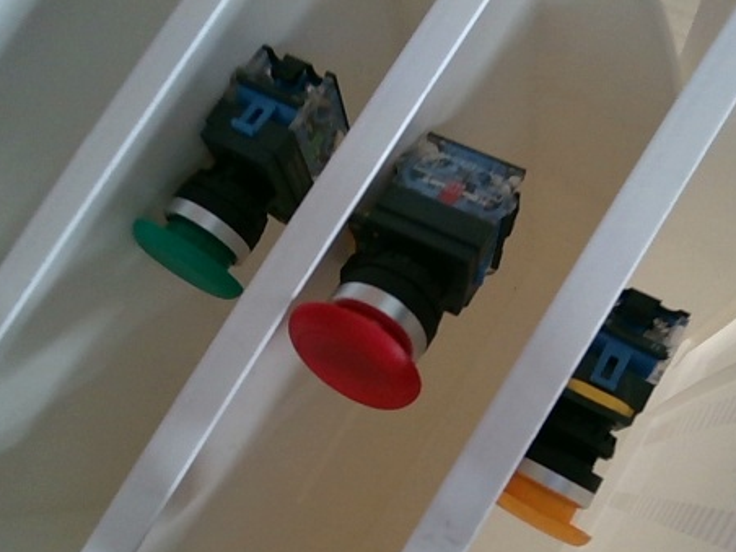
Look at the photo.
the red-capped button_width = 1.5 inches
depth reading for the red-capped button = 6.1 inches
